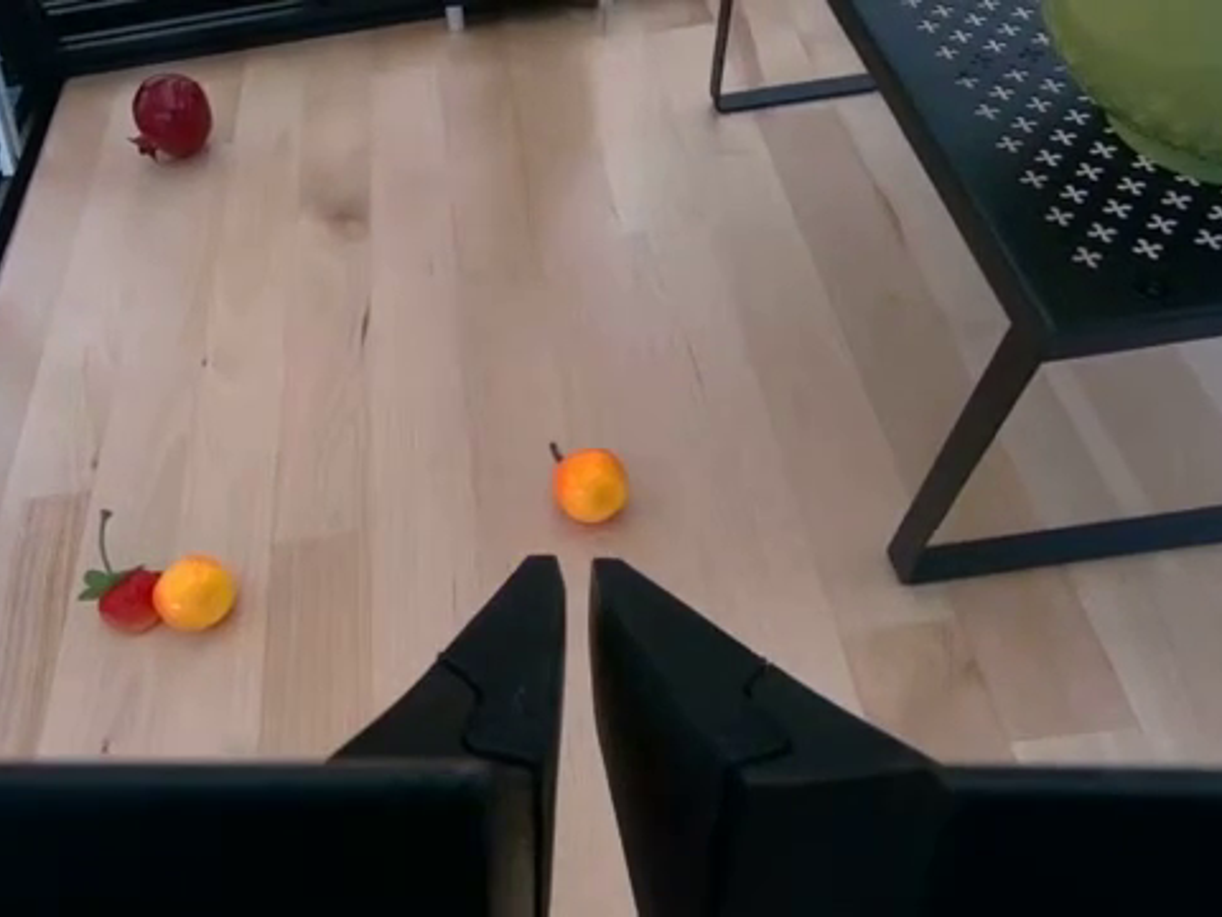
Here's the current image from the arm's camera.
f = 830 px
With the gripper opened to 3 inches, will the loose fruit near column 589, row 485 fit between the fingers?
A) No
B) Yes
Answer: B
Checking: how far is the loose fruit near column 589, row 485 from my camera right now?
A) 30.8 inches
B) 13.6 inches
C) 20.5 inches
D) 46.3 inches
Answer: B
